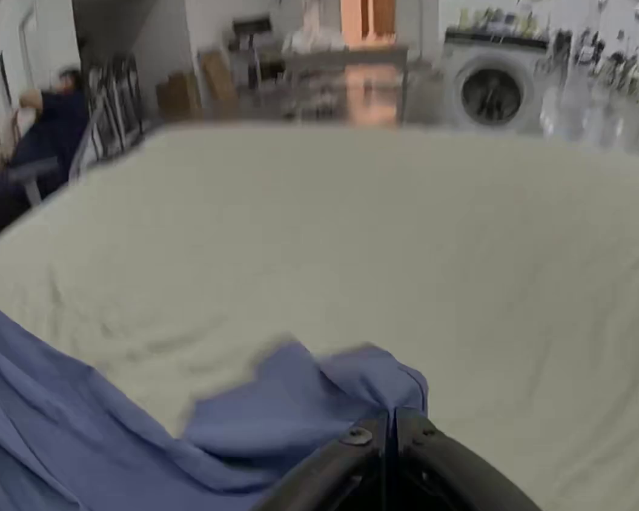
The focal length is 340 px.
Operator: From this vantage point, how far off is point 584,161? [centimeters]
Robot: roughly 59.2 centimeters
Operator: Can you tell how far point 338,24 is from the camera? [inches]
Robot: roughly 238.3 inches
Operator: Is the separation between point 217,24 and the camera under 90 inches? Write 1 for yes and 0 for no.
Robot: 0
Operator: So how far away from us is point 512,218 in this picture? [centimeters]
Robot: roughly 45.3 centimeters
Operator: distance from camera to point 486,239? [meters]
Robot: roughly 0.424 meters
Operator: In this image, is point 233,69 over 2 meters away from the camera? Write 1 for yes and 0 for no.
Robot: 1
